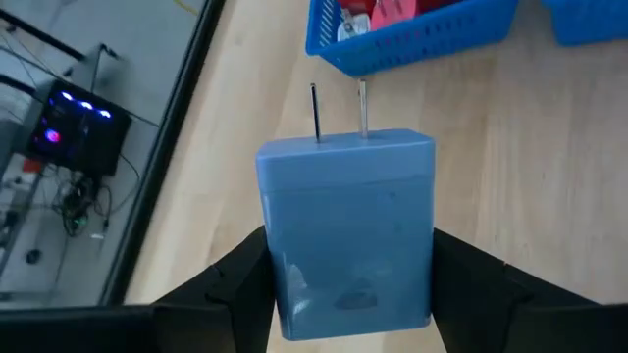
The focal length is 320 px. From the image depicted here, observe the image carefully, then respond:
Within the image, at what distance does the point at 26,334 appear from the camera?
36 mm

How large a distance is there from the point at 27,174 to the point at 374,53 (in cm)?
312.7

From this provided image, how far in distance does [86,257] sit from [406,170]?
2.45 m

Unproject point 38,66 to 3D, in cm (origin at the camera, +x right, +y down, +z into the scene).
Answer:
(-233.7, -95.8, 264.7)

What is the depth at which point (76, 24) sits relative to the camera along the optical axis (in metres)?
3.38

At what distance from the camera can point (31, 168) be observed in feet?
7.94

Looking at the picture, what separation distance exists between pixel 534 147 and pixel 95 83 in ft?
10.84

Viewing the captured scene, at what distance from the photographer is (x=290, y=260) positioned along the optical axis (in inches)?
3.13

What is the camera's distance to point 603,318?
4.2cm

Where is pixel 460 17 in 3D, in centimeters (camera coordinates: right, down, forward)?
(9.4, -10.7, 20.7)

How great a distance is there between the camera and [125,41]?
2664 millimetres

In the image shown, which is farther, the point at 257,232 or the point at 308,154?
the point at 257,232

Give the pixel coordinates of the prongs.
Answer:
(363, 110)

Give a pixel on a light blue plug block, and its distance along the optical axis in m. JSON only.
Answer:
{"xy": [345, 226], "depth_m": 0.078}

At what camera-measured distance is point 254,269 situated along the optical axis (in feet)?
0.24

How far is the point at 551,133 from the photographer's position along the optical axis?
0.653ft

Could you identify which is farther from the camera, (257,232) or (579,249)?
(579,249)

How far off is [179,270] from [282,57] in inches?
9.91
